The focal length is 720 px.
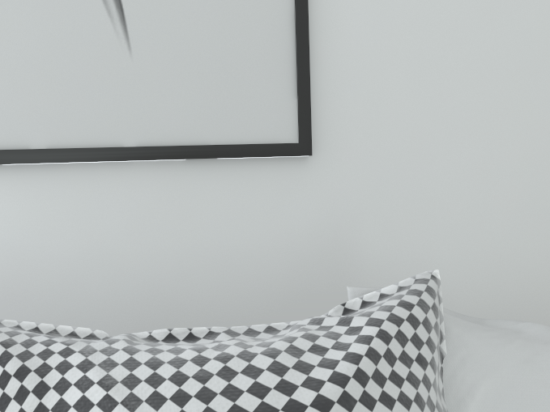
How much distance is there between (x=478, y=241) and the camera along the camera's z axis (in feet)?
3.95

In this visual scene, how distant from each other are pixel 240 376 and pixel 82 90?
54 centimetres

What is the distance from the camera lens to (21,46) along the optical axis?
3.19ft

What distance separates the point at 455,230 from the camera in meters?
1.19

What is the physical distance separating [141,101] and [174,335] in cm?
41

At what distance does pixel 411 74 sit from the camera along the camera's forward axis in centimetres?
116

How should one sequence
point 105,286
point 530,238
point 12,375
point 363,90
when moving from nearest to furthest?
point 12,375 → point 105,286 → point 363,90 → point 530,238

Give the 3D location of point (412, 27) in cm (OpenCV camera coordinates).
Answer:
(22, -28, 115)

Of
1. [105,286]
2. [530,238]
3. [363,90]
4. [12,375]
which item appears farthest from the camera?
[530,238]

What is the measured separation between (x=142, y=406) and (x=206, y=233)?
492mm

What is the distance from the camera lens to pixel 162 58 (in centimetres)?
103

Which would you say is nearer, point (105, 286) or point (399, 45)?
point (105, 286)

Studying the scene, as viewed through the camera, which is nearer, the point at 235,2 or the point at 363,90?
the point at 235,2

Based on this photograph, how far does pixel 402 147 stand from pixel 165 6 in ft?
1.40

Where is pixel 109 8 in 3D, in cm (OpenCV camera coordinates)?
(-23, -28, 101)

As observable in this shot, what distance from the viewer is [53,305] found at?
1.01m

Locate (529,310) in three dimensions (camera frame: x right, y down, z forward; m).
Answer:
(0.43, 0.18, 1.24)

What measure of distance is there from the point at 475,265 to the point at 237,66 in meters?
0.51

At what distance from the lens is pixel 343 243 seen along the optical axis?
1.13 metres

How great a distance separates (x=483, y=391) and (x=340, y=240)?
44cm

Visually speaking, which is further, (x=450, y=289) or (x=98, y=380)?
(x=450, y=289)

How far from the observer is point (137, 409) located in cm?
59

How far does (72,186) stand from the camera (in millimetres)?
1009
